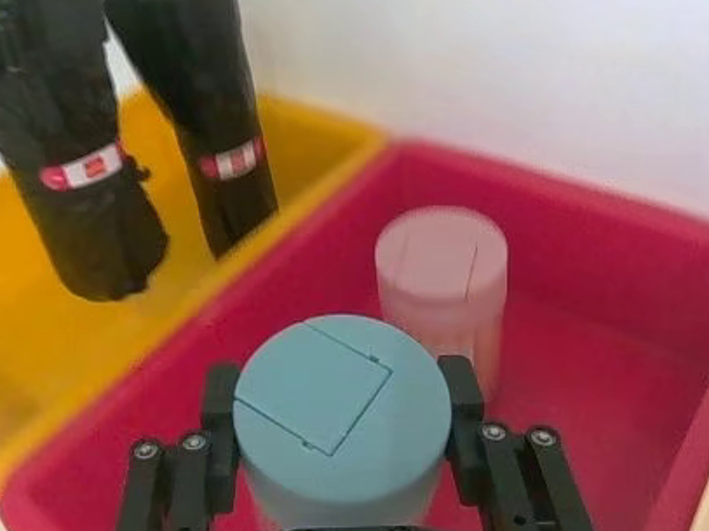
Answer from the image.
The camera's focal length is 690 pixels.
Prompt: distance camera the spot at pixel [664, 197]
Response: In camera coordinates, the spot at pixel [664, 197] has a depth of 0.293 m.

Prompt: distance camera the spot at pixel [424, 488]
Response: In camera coordinates, the spot at pixel [424, 488] has a depth of 0.144 m.

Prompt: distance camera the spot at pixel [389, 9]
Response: In camera coordinates, the spot at pixel [389, 9] has a depth of 0.318 m.

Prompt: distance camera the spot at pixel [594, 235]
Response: In camera coordinates, the spot at pixel [594, 235] has a depth of 0.302 m.

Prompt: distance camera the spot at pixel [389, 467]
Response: In camera coordinates, the spot at pixel [389, 467] has a depth of 0.141 m.

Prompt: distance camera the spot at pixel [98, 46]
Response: In camera coordinates, the spot at pixel [98, 46] has a depth of 0.202 m.

